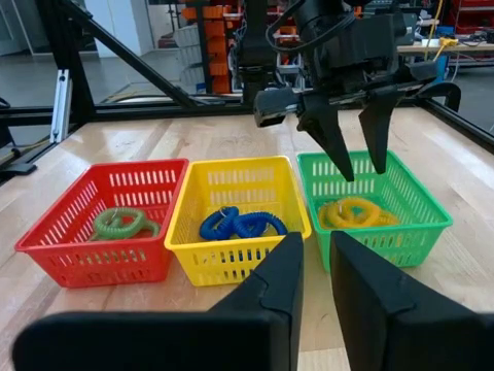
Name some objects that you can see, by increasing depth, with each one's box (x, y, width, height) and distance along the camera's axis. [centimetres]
- red plastic basket: [15, 159, 173, 129], 28.9 cm
- green plastic basket: [297, 150, 156, 122], 29.7 cm
- blue coiled cable: [200, 207, 88, 33], 31.9 cm
- yellow coiled cable: [318, 197, 81, 32], 32.5 cm
- green coiled cable: [90, 207, 71, 34], 33.4 cm
- yellow plastic basket: [165, 157, 147, 129], 38.2 cm

